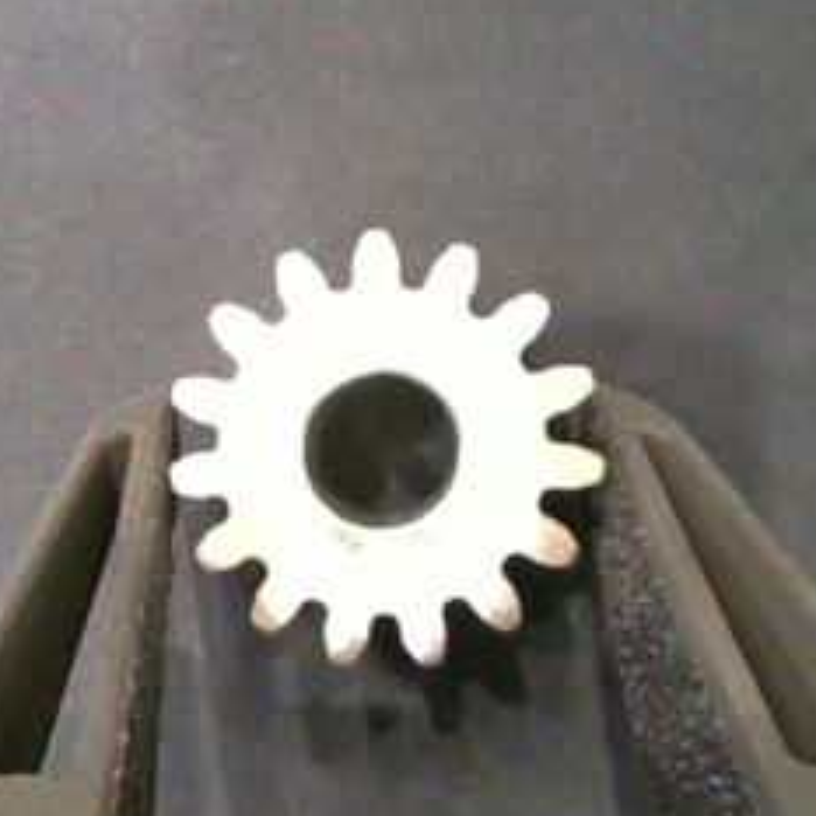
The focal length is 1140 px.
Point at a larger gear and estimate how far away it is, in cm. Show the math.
Location: (313, 460)
Edges: (388, 239), (388, 614)
Size in the image = 614 - 239 = 375 px
True size ~ 3.5 cm
Distance = focal length * true size / size in the image = 1140 * 3.5 / 375 = 10.6 cm
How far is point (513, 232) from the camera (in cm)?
13.2
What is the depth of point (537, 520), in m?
0.105
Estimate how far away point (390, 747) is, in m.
0.135
